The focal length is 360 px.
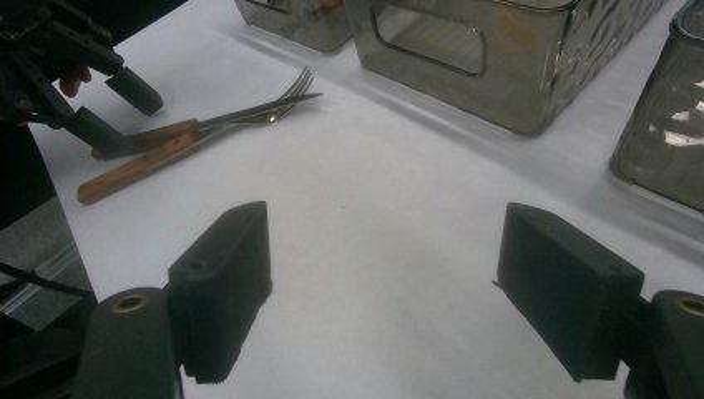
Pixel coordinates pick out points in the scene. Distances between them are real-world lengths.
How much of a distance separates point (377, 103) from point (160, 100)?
19.6cm

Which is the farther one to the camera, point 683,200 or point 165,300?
point 683,200

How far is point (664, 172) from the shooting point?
0.507 feet

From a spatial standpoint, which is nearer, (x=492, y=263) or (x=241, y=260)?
(x=241, y=260)

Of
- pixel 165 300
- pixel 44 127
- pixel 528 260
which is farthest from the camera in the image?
pixel 44 127

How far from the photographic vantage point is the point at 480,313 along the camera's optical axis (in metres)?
0.160

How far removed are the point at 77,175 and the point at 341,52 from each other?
0.247 meters

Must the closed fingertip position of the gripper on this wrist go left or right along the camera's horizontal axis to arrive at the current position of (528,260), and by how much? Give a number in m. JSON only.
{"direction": "right", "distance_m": 0.034}

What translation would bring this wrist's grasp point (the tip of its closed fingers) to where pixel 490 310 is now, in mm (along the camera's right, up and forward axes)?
(53, -42, 48)

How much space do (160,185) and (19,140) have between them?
122.8 cm

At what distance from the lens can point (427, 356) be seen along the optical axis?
15.6 cm

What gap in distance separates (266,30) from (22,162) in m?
1.253

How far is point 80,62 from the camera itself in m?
0.278

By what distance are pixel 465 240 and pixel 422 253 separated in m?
0.023

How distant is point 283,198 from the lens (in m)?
0.229

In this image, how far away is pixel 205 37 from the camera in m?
0.391

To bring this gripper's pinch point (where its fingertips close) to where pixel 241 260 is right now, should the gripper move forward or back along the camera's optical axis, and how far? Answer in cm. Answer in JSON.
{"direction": "back", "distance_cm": 3.5}

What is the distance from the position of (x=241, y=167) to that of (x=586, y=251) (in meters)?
0.225

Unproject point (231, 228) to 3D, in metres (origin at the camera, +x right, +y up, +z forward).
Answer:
(-0.027, -0.007, 0.083)

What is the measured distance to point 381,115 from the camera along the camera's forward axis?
0.819ft

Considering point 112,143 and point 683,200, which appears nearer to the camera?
point 683,200

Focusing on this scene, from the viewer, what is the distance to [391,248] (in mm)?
190

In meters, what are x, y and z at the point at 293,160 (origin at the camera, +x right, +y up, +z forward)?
(-0.040, 0.027, 0.247)

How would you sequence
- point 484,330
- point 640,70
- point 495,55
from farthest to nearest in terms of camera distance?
point 640,70
point 495,55
point 484,330

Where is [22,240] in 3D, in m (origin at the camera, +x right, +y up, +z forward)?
(-1.205, -0.148, 1.312)

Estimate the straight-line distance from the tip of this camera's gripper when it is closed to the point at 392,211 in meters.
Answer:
0.091

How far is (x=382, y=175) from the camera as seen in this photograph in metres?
0.219
